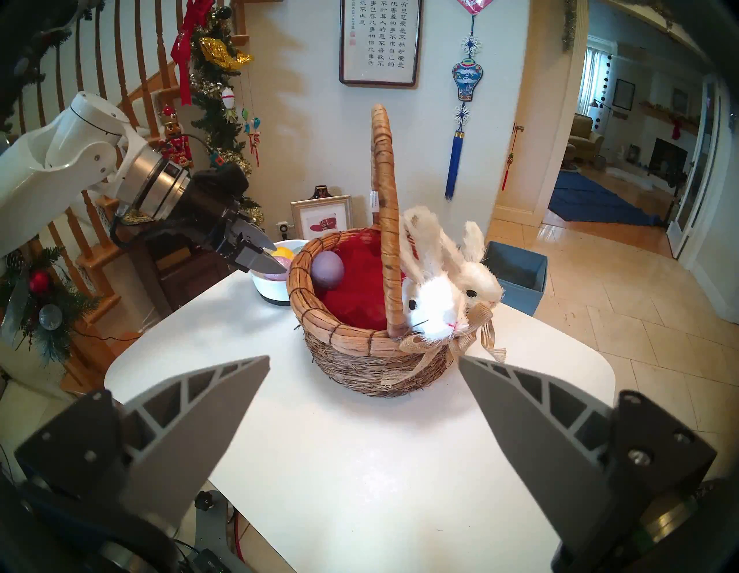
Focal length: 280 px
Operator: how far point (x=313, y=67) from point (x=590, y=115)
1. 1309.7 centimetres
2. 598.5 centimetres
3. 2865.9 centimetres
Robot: 2. 598.5 centimetres
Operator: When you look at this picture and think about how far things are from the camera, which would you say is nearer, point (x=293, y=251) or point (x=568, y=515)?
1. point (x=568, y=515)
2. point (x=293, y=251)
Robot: 1. point (x=568, y=515)
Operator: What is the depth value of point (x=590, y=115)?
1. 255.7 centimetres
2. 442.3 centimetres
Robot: 2. 442.3 centimetres
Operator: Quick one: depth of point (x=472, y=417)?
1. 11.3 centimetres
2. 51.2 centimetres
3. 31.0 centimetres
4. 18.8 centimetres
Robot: 3. 31.0 centimetres
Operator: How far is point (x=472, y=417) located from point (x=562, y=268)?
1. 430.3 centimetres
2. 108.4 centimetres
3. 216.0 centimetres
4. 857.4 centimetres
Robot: 3. 216.0 centimetres
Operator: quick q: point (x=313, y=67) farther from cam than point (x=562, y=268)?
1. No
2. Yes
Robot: 1. No
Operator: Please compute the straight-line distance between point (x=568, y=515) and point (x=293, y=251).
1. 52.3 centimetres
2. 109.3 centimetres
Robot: 1. 52.3 centimetres
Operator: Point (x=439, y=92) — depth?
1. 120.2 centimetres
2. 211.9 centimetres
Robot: 1. 120.2 centimetres
